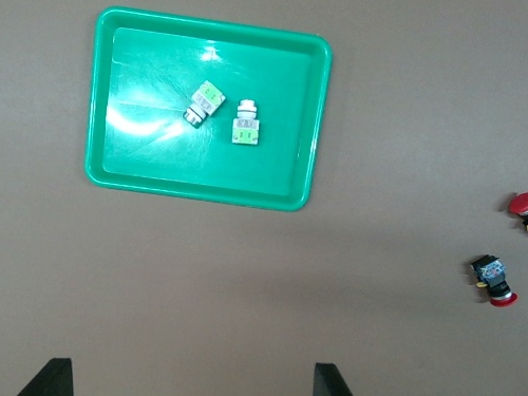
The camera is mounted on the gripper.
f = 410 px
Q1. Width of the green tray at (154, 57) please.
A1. Approximately 0.338 metres

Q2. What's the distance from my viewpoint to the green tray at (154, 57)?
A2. Approximately 0.603 metres

